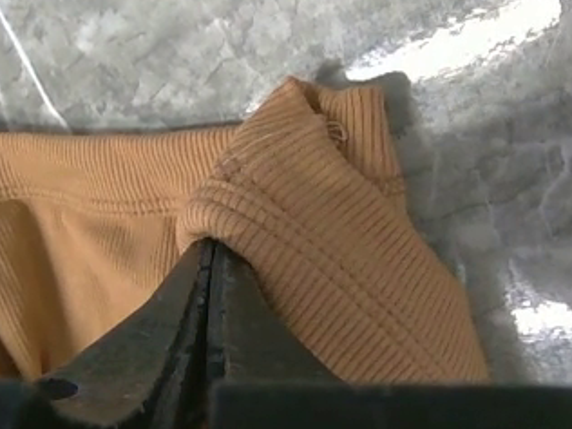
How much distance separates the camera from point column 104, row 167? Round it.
Estimated at 19 centimeters.
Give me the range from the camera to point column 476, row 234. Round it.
Roughly 15 centimeters.
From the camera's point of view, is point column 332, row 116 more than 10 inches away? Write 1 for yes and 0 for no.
0
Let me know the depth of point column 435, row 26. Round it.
It's about 14 centimeters away.
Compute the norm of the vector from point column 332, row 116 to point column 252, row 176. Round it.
The distance is about 2 centimeters.
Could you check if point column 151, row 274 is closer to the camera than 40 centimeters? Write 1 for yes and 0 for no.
1
